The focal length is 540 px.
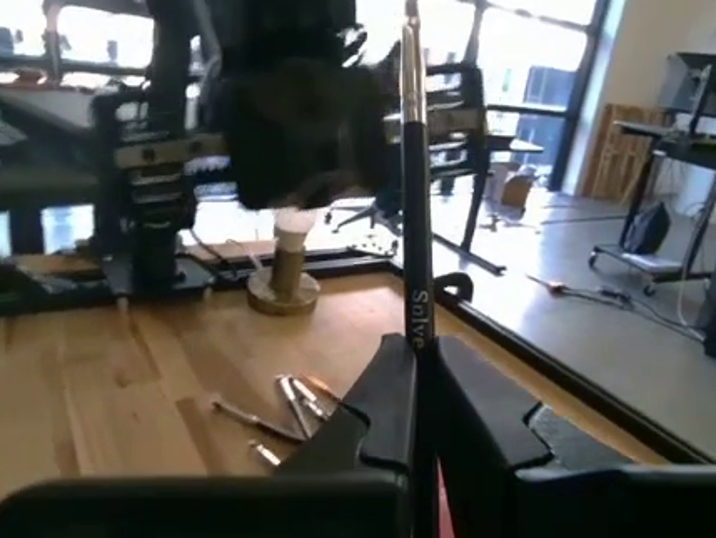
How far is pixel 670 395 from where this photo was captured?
7.513 feet

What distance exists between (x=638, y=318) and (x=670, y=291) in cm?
61.7

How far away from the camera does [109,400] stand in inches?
20.36

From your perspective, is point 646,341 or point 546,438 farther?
point 646,341

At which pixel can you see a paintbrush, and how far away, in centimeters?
[411,179], 11.4 centimeters

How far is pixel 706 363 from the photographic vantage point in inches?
102.90

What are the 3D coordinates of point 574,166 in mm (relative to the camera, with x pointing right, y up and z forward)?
(2286, 1081, 5587)

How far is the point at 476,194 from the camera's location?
3584mm

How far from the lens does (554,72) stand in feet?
16.77

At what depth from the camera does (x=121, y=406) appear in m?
0.51

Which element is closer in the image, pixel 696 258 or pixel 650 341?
pixel 650 341

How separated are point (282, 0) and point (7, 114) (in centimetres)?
114.5

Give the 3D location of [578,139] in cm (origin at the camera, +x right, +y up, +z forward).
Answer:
(229.2, 134.5, 550.8)

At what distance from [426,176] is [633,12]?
5.84m

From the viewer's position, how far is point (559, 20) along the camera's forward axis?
190.24 inches

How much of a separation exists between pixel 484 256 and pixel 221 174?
3.48m

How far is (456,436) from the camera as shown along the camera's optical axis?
8.1 centimetres

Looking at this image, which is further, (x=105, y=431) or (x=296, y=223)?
(x=296, y=223)
